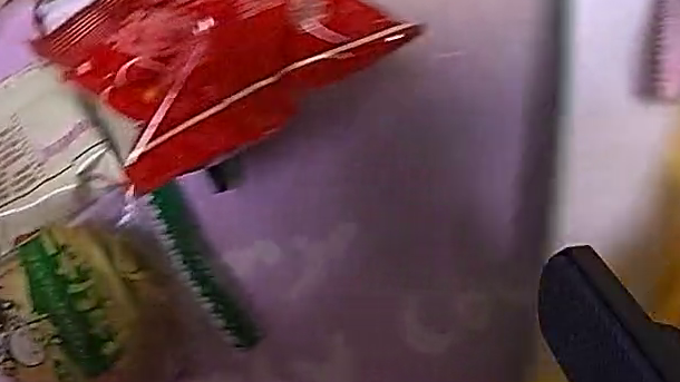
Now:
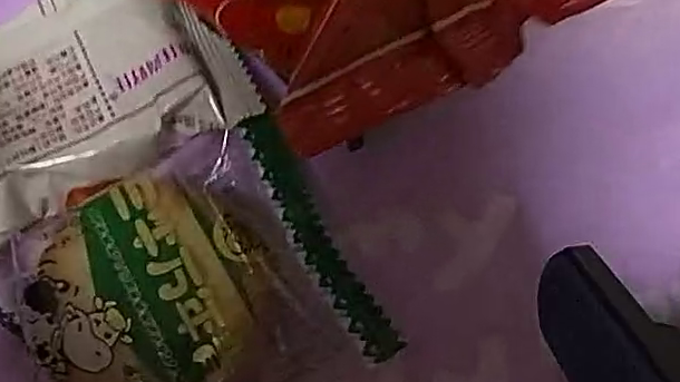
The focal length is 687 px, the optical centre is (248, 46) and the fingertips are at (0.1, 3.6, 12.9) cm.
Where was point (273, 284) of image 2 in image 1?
[161, 295]
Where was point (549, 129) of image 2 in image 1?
[386, 164]
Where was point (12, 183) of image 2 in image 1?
out of view
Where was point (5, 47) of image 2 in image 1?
out of view
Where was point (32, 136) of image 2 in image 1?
out of view
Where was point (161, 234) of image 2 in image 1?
[77, 263]
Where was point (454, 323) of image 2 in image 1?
[307, 321]
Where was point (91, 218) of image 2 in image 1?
[27, 254]
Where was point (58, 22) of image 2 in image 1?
[0, 108]
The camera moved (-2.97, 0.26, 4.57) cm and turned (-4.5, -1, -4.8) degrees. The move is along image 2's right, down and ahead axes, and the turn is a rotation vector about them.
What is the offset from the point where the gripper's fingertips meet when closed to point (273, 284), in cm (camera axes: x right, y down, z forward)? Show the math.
Same point in image 1: (161, 295)
Lens distortion: noticeable, but triangulation still works here
Without the rotation = (161, 295) rotated by (4.5, 1, 4.8) degrees = (157, 228)
Shift in x = 157 - 273 = -116 px
Pixels from centre = 157 - 248 = -91 px
Depth = (focal length × move right - pixels from centre × move ahead) / shift = (687 × (-2.97) - (-91) × 4.57) / (-116) = (-2040.39 - (-415.87)) / (-116) = -1624.52 / (-116) = 14.0 cm
Right of the camera ≈ 0.5 cm
Down from the camera ≈ 5.1 cm
Offset = (right, down, depth) - fingertips = (0.5, 5.1, 14.0) - (0.1, 3.6, 12.9) = (0.4, 1.5, 1.1) cm
Would closing now pinch that exact spot? maybe
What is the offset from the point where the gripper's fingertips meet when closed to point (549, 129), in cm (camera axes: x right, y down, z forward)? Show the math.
Same point in image 1: (386, 164)
Lens distortion: too large to triangulate
Depth ≈ 15.0 cm
Right of the camera ≈ 7.1 cm
Down from the camera ≈ 2.0 cm
Offset = (right, down, depth) - fingertips = (7.1, 2.0, 15.0) - (0.1, 3.6, 12.9) = (7.0, -1.6, 2.1) cm
Would closing now pinch that exact spot? no
